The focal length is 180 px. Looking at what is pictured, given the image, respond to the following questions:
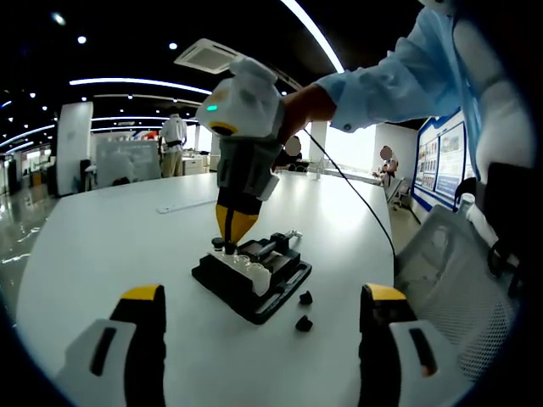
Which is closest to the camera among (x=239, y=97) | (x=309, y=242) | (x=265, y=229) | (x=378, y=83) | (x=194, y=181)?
(x=239, y=97)

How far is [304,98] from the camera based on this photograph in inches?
7.24

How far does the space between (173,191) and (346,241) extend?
0.696 m

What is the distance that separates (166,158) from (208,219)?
292.4 centimetres

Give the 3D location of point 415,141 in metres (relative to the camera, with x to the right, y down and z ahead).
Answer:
(4.177, -1.888, 3.526)

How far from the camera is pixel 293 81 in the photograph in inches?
129.63

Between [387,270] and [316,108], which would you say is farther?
[387,270]

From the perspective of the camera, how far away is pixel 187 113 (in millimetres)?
5376

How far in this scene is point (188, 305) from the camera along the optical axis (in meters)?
0.186

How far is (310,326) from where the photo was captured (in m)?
0.168

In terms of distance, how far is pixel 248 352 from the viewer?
13.8 centimetres

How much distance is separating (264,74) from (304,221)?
429mm

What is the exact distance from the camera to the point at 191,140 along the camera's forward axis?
18.729 ft

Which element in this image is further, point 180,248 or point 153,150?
point 153,150

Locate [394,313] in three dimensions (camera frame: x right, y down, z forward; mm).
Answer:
(62, 53, 60)

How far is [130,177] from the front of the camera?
0.852m

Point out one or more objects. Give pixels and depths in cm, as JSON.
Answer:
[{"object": "black vise", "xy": [271, 292], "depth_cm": 22.3}]

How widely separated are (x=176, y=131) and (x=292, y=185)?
2538 mm
